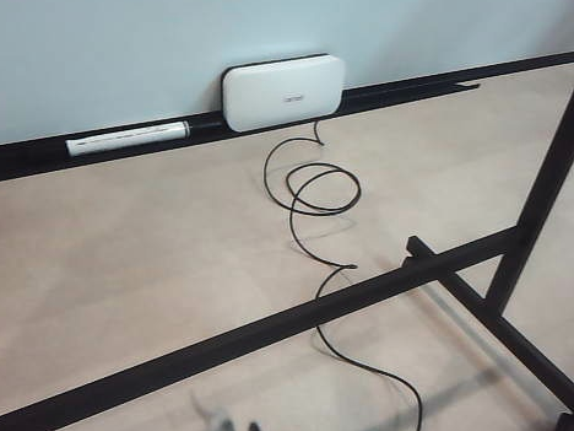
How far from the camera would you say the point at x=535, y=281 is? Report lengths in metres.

1.410

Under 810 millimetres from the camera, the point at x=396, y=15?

yes

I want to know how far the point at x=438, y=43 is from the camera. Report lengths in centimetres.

63.9

